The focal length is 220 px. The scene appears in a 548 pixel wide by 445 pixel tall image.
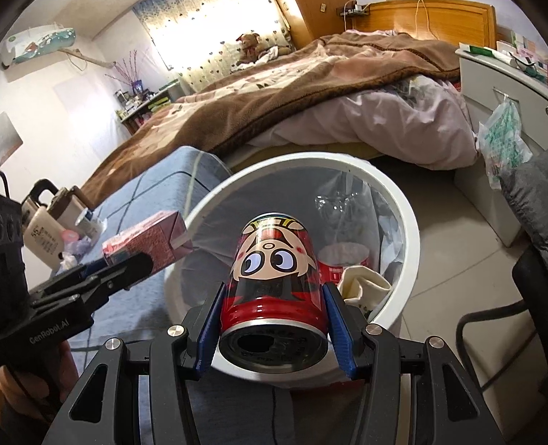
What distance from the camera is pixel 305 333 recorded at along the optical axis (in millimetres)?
79

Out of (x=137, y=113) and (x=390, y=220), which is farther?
(x=137, y=113)

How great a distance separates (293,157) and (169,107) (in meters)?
1.813

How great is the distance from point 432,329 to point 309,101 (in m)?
0.702

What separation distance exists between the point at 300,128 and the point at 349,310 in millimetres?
545

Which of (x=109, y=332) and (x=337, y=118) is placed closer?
(x=109, y=332)

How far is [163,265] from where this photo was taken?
15.7cm

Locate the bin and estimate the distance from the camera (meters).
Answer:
[411, 242], 0.144 meters

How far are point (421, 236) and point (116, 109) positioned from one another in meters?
3.038

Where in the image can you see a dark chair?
(533, 278)

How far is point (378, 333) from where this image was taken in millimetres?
70

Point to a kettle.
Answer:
(42, 235)

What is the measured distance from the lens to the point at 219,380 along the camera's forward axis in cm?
18.9

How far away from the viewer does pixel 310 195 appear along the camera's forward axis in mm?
274

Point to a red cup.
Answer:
(342,260)

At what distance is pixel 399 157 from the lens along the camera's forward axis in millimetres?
597

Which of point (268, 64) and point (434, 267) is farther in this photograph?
point (268, 64)

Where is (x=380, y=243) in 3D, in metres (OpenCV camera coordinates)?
(0.114, 0.021, 0.218)

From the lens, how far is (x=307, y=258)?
112 millimetres

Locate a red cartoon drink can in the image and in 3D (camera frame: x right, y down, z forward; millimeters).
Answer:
(274, 274), at (0, 23, 96)

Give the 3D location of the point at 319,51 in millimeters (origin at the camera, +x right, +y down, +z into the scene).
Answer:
(339, -1285, 1271)

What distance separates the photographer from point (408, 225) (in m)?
0.154
